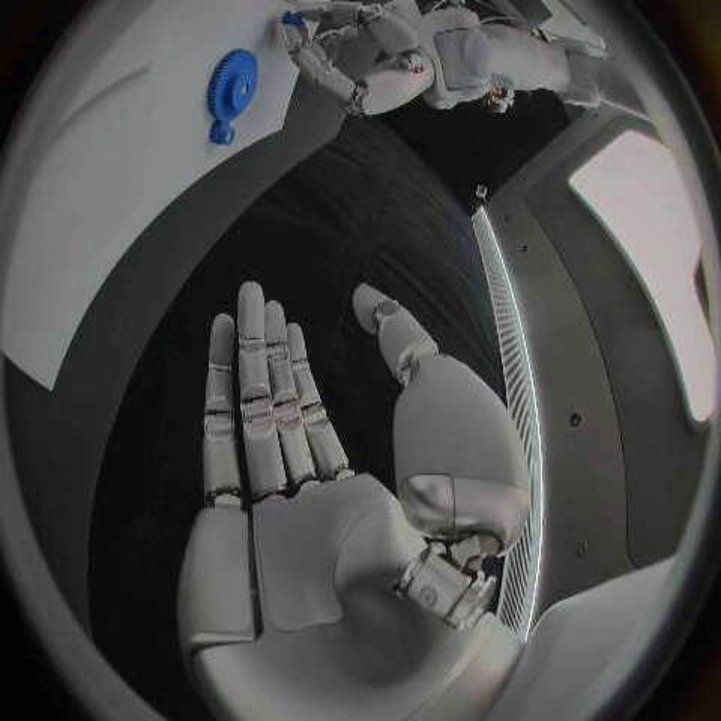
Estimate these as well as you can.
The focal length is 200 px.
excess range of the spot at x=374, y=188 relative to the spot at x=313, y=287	408 millimeters
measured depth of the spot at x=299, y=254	704 millimeters
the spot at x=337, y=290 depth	744 millimeters
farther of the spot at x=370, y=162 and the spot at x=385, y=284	The spot at x=370, y=162
